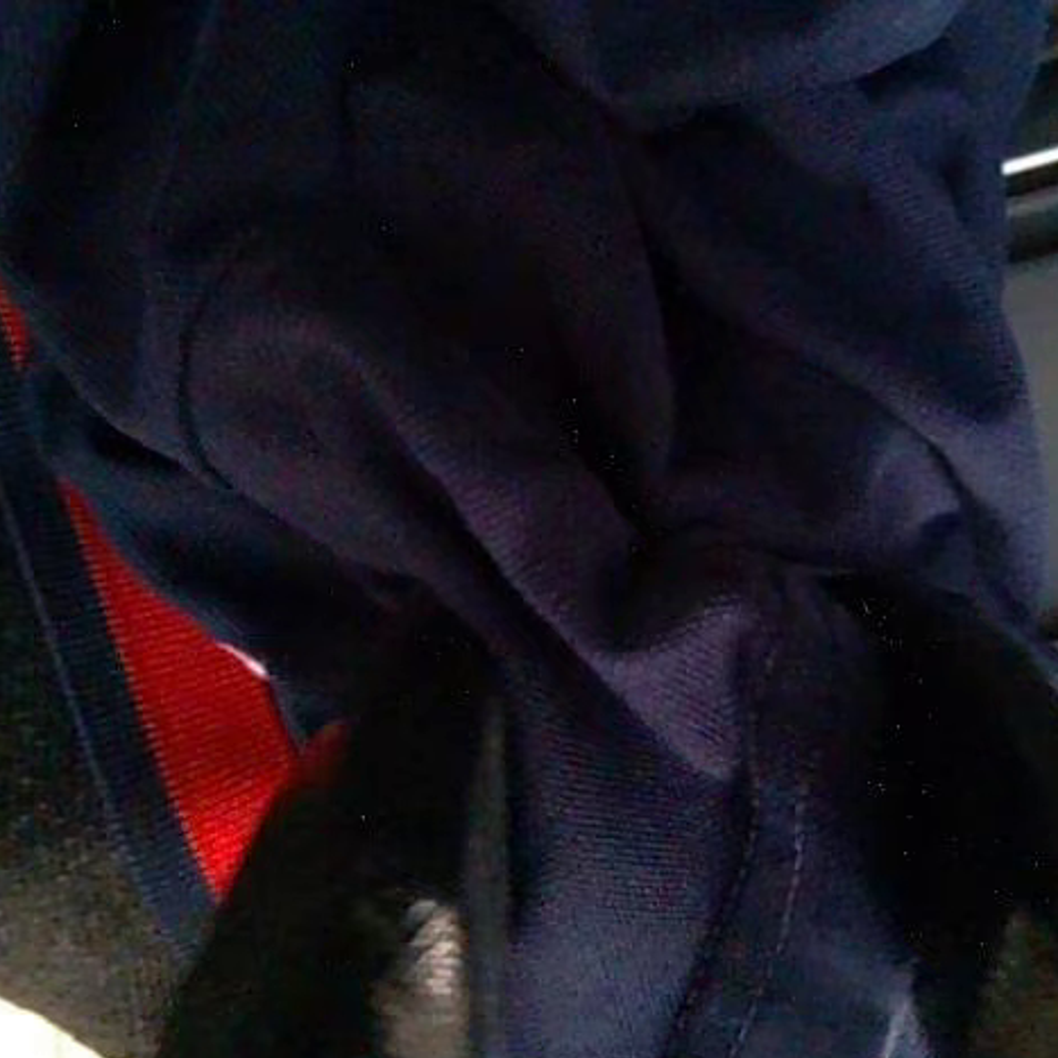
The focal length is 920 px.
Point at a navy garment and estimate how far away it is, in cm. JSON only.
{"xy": [576, 322], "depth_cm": 8.7}
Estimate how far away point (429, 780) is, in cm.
6.4
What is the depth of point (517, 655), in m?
0.080
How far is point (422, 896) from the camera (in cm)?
5.8
